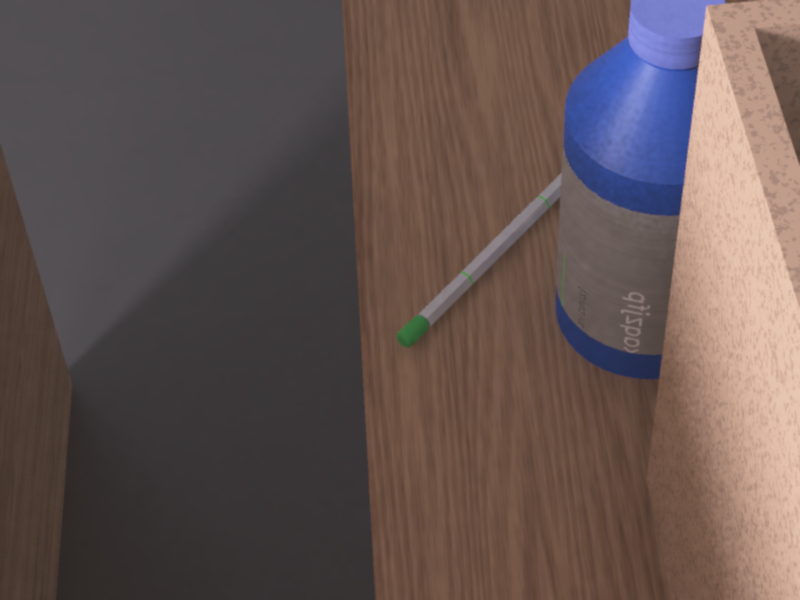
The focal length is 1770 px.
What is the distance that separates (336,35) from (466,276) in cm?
132.7

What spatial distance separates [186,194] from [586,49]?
1.099 meters

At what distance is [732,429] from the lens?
47.5cm

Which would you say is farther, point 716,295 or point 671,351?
point 671,351

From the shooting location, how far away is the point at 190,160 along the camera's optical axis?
73.18 inches

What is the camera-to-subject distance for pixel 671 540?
1.927 ft

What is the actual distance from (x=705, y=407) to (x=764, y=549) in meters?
0.067

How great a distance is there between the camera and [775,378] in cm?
42.1

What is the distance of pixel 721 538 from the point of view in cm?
50.4

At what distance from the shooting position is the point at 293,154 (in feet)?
6.099

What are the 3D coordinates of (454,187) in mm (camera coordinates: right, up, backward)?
(22, 46, -721)

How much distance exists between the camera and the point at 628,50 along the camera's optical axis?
1.889ft

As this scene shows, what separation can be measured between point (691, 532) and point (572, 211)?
0.126m

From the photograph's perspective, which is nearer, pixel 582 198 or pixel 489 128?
pixel 582 198

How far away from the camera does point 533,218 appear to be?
702 mm

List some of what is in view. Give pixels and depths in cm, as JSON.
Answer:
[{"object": "pencil", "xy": [478, 266], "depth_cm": 68.5}]

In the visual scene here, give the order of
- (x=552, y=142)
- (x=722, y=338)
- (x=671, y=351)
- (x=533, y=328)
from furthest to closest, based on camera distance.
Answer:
(x=552, y=142)
(x=533, y=328)
(x=671, y=351)
(x=722, y=338)

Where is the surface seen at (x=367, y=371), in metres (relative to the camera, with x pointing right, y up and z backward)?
(-0.012, -0.027, -0.663)
